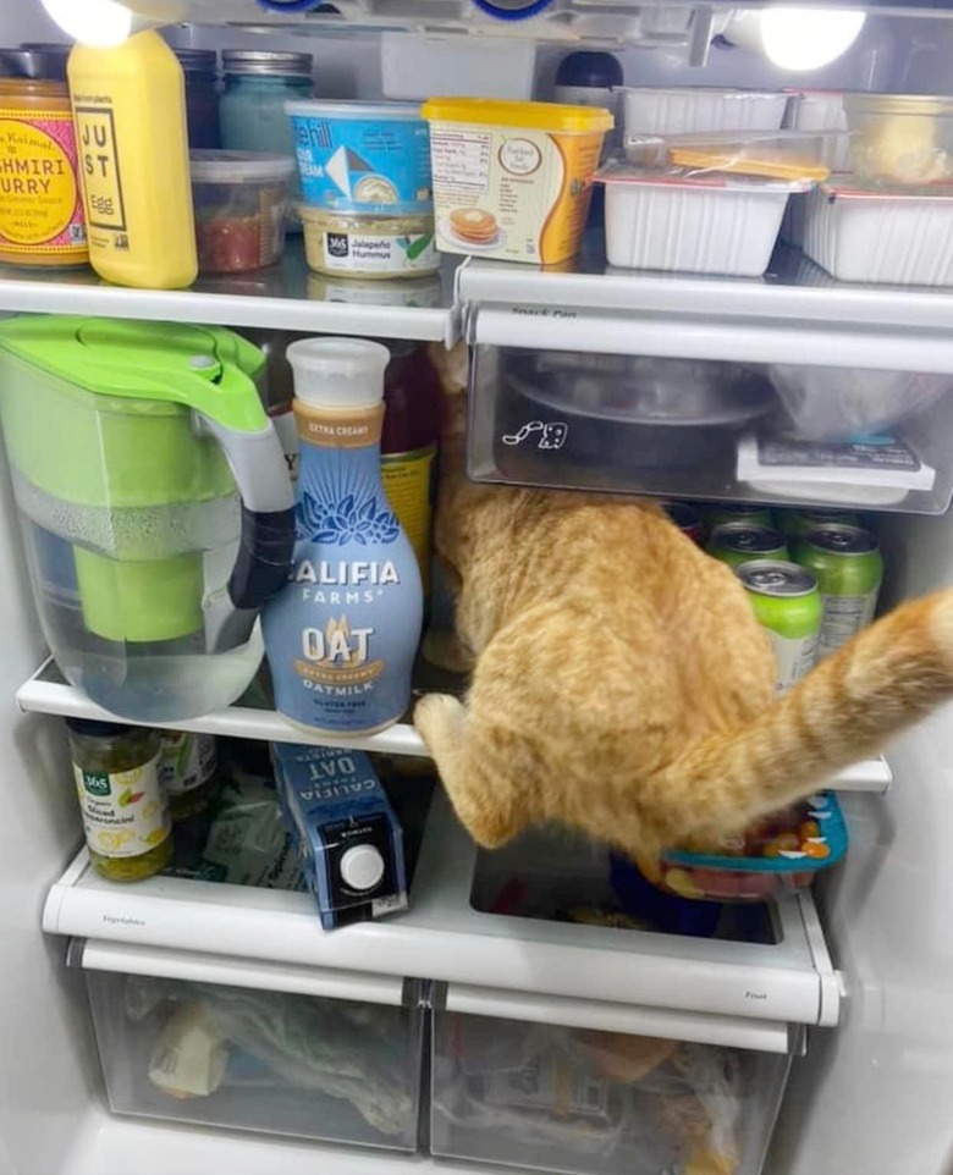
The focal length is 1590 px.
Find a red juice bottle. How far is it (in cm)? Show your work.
Location: (411, 445)
Endpoints: (406, 342), (425, 594)
Size in pixels = √((425 − 406)² + (594 − 342)²) = 253 px
Actual size ≈ 19.2 cm
Depth = focal length × actual size ÷ size in pixels = 1590 × 19.2 ÷ 253 = 120.7 cm
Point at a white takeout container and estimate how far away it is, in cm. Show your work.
Location: (694, 221)
Endpoints: (606, 221), (780, 224)
Size in pixels = √((780 − 606)² + (224 − 221)²) = 174 px
Actual size ≈ 11.5 cm
Depth = focal length × actual size ÷ size in pixels = 1590 × 11.5 ÷ 174 = 105.1 cm
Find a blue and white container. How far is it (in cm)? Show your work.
Location: (342, 555)
Endpoints: (339, 338), (346, 734)
Size in pixels = √((346 − 339)² + (734 − 338)²) = 396 px
Actual size ≈ 28.0 cm
Depth = focal length × actual size ÷ size in pixels = 1590 × 28.0 ÷ 396 = 112.4 cm
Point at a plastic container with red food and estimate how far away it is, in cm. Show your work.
Location: (759, 858)
Endpoints: (659, 887), (844, 828)
Size in pixels = √((844 − 659)² + (887 − 828)²) = 194 px
Actual size ≈ 15.4 cm
Depth = focal length × actual size ÷ size in pixels = 1590 × 15.4 ÷ 194 = 126.2 cm
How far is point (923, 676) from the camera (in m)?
0.903
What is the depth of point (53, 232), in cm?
109.5
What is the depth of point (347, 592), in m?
1.121
